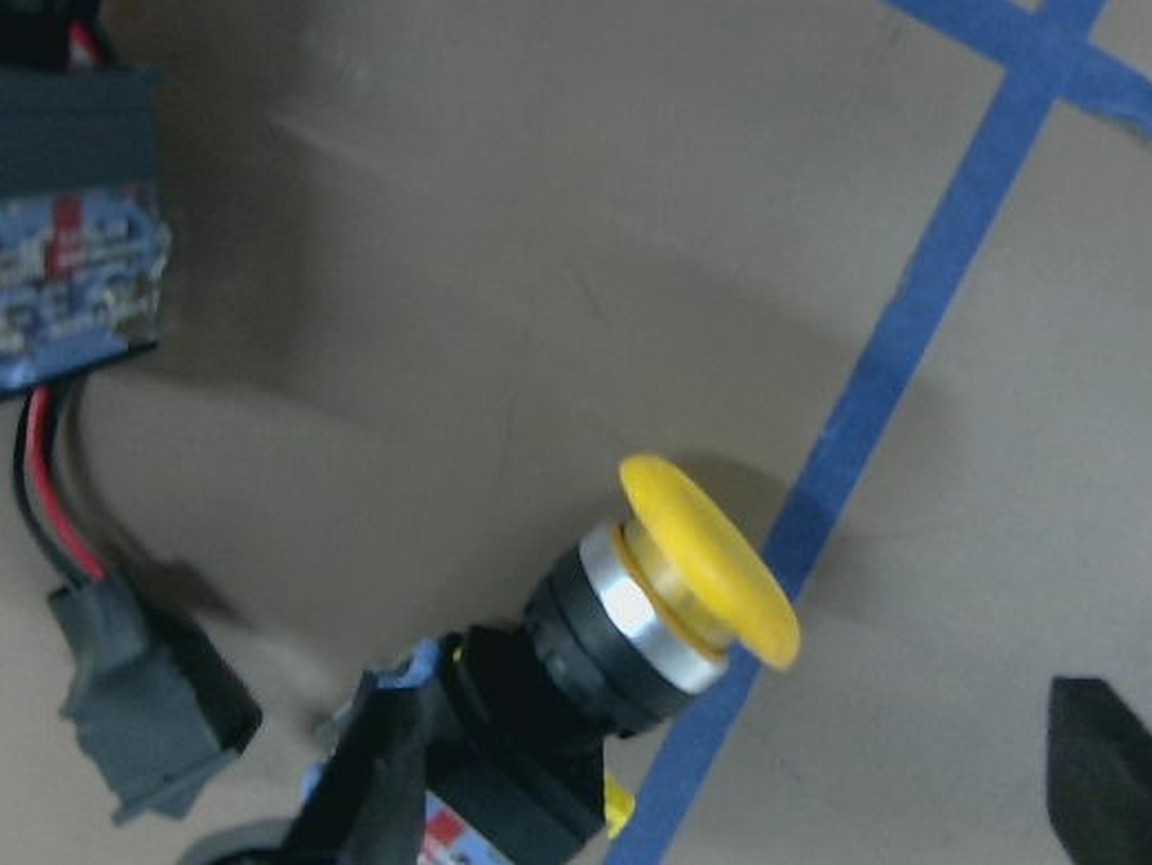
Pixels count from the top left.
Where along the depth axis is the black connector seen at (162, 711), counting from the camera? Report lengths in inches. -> approximately 6.1 in
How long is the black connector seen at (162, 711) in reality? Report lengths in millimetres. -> approximately 35 mm
